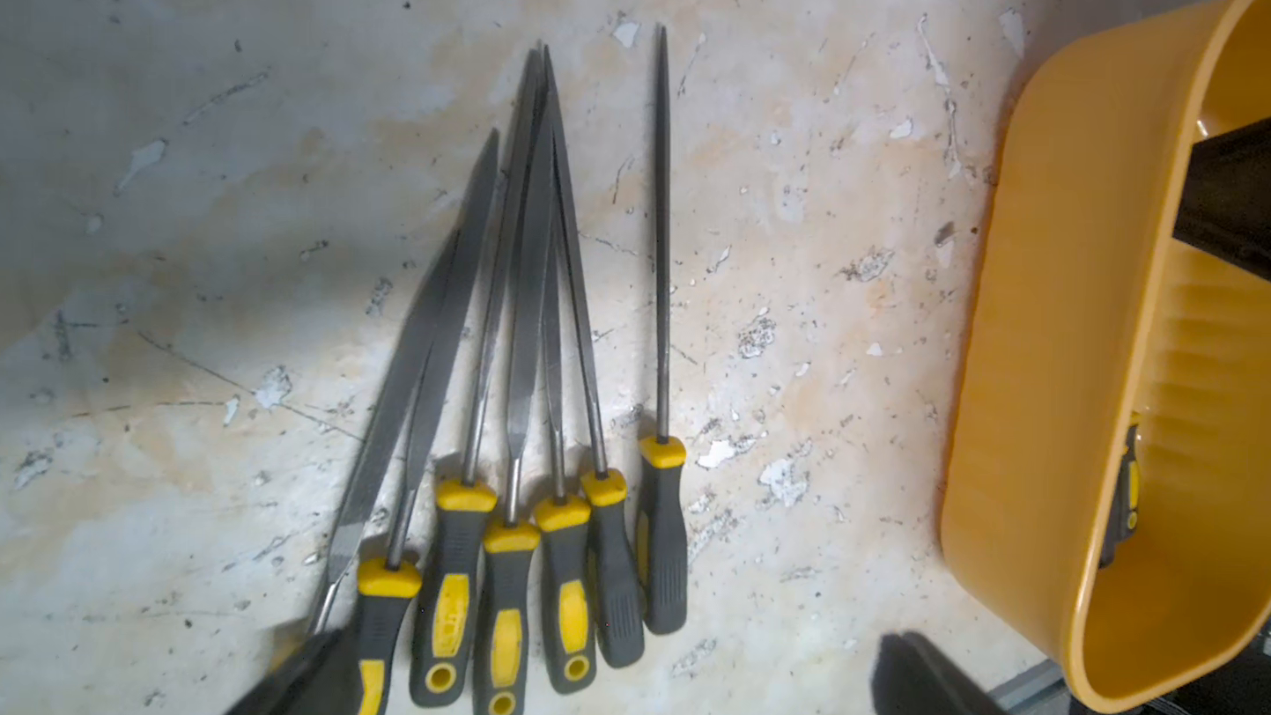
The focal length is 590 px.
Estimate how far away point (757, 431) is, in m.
0.21
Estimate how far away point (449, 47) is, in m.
0.15
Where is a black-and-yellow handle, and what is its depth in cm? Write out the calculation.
Location: (463, 503)
Edges: (433, 706), (467, 485)
Size in the image = sqrt((467 - 433)^2 + (706 - 485)^2) = 224 px
Real size ≈ 6.0 cm
Depth = focal length * real size / size in the image = 590 * 6.0 / 224 = 15.8 cm
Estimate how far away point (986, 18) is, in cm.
22.1
